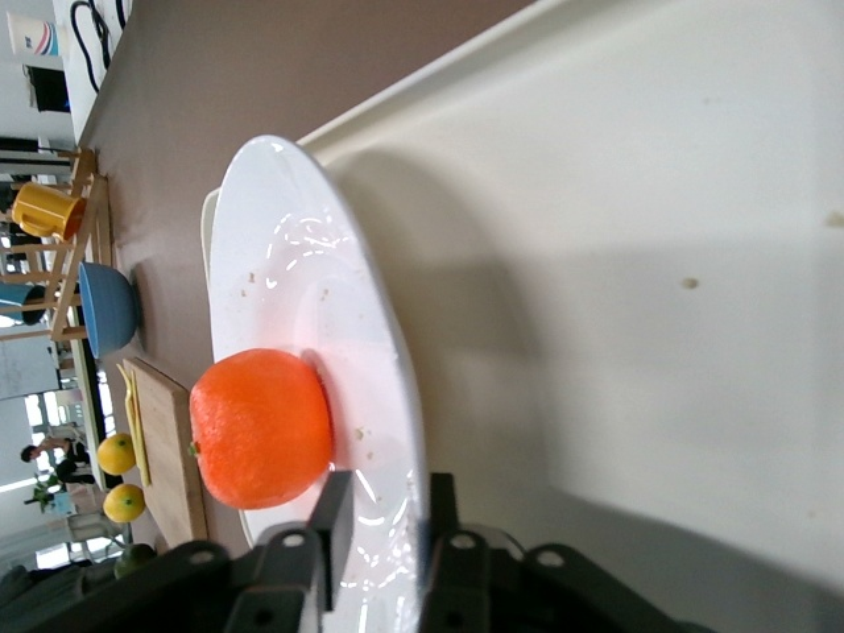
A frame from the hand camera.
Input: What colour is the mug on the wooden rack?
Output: The mug is yellow-orange.
Input: need width of the orange at 261,429
I need it in cm. Answer in JSON.
Output: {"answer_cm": 5.9}
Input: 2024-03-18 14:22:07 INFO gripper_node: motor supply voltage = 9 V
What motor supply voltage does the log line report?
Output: The log line reports a motor supply voltage of 9 V.
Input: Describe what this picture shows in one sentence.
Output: A sideways view from a gripper shows an orange fruit on a white plate resting on a pale tray, with a cutting board, more fruit and dishes in the background.
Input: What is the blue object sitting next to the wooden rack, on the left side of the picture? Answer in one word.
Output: Bowl
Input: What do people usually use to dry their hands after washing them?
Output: A towel
